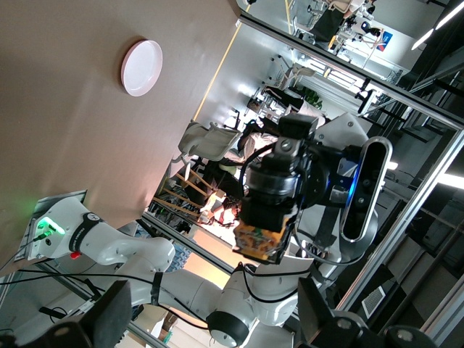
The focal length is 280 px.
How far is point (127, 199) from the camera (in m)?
1.278
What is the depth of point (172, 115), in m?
1.274
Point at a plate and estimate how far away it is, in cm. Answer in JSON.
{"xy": [142, 64], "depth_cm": 88.0}
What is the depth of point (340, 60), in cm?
124.6
